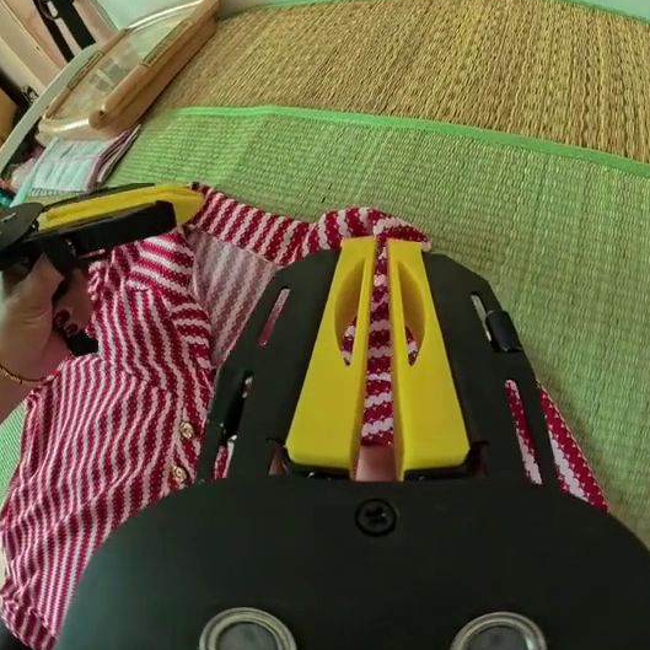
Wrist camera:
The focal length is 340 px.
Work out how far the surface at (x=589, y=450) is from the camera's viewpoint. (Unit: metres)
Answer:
About 0.21 metres.
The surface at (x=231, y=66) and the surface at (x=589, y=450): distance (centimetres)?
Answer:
About 74 centimetres.
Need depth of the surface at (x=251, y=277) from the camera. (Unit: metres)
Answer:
About 0.34 metres.
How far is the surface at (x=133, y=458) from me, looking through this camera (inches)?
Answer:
About 13 inches.
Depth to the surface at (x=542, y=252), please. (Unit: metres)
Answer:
About 0.26 metres.
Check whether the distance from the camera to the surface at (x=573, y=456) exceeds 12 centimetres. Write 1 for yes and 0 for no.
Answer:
1
